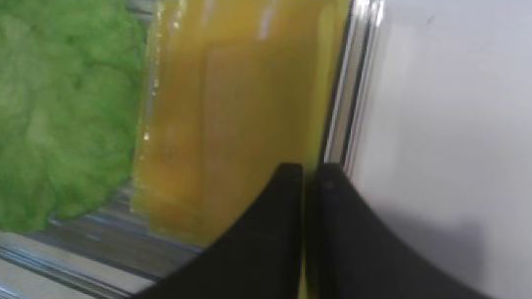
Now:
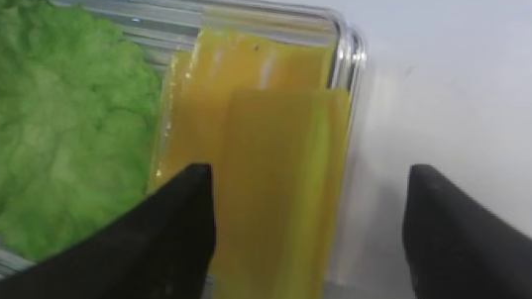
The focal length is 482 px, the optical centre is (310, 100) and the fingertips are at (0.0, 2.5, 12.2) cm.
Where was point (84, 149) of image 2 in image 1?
[63, 109]
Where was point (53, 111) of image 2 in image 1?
[25, 67]
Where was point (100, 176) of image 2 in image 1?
[82, 140]
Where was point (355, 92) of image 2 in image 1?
[373, 43]
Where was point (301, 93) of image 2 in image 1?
[305, 46]
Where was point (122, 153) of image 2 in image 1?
[105, 115]
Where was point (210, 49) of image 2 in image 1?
out of view
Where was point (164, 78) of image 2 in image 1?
[150, 29]
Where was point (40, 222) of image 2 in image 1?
[17, 190]
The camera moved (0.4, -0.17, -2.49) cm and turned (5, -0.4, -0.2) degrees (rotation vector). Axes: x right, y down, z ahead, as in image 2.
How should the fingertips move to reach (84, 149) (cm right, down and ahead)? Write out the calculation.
Same point in image 1: (63, 109)
Lens distortion: small
Without the rotation = (63, 109) rotated by (-5, 0.4, 0.2) degrees = (66, 150)
Parallax in x = 66 - 84 = -18 px
Pixels from centre = 66 - 310 = -244 px
Depth = (focal length * move right - pixels from centre * move ahead) / parallax = (482 * 0.4 - (-244) * (-2.49)) / (-18) = (192.8 - 607.56) / (-18) = -414.76 / (-18) = 23.0 cm
Right of the camera = (x - centre x) * depth / focal length = (84 - 310) * 23.0 / 482 = -10.8 cm
Down from the camera = (y - centre y) * depth / focal length = (149 - 100) * 23.0 / 482 = 2.3 cm
Offset = (right, down, depth) - fingertips = (-10.8, 2.3, 23.0) - (0.0, 2.5, 12.2) = (-10.8, -0.2, 10.8) cm
Between the fingers? no
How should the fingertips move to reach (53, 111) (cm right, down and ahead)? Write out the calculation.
Same point in image 1: (25, 67)
Lens distortion: small
Without the rotation = (25, 67) rotated by (-5, 0.4, 0.2) degrees = (30, 108)
Parallax in x = 30 - 53 = -23 px
Pixels from centre = 30 - 310 = -280 px
Depth = (focal length * move right - pixels from centre * move ahead) / parallax = (482 * 0.4 - (-280) * (-2.49)) / (-23) = (192.8 - 697.2) / (-23) = -504.4 / (-23) = 21.9 cm
Right of the camera = (x - centre x) * depth / focal length = (53 - 310) * 21.9 / 482 = -11.7 cm
Down from the camera = (y - centre y) * depth / focal length = (111 - 100) * 21.9 / 482 = 0.5 cm
Offset = (right, down, depth) - fingertips = (-11.7, 0.5, 21.9) - (0.0, 2.5, 12.2) = (-11.7, -2.0, 9.7) cm
Between the fingers? no
